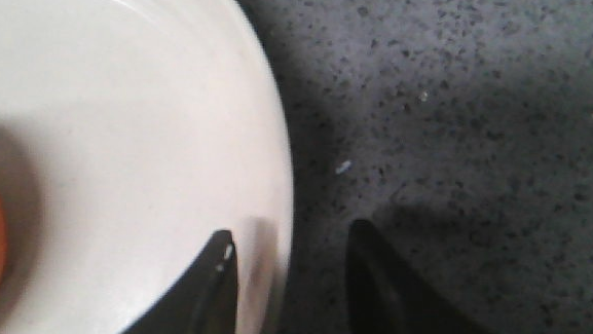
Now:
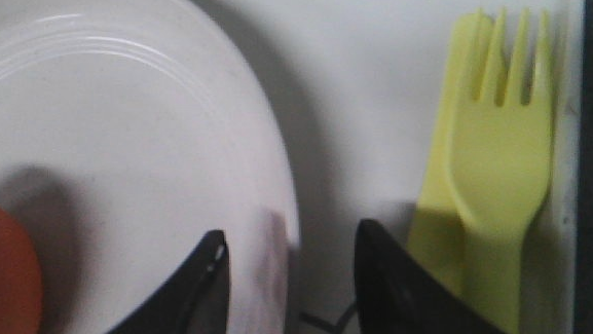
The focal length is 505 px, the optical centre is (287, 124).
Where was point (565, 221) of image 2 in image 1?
out of view
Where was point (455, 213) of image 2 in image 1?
out of view
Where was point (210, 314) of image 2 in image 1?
on the gripper
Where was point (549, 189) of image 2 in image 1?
out of view
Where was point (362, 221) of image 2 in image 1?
on the gripper
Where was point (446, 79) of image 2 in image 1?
out of view
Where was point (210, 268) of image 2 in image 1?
on the gripper
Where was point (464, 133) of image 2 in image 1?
out of view
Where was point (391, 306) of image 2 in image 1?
on the gripper
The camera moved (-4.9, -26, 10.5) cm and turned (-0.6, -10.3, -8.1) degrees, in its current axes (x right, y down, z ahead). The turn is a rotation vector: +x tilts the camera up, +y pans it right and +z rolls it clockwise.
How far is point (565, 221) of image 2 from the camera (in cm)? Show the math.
Same point in image 1: out of view, so can't triangulate
Depth by eye ≈ 11.2 cm
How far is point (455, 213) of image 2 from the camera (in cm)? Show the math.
Same point in image 1: out of view, so can't triangulate
Depth by eye ≈ 12.2 cm
